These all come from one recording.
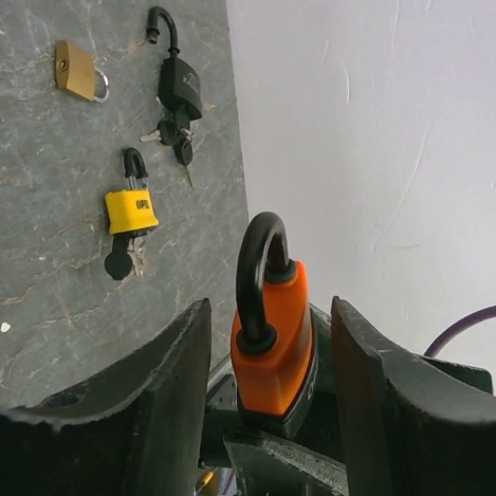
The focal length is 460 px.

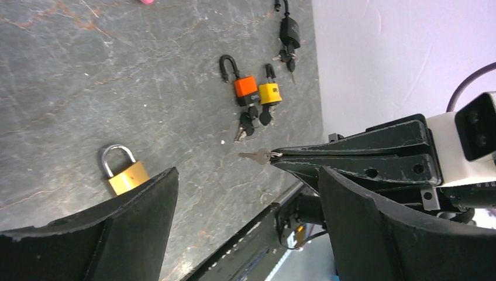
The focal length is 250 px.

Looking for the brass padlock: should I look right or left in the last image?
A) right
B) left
B

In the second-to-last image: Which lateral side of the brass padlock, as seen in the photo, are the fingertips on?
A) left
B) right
B

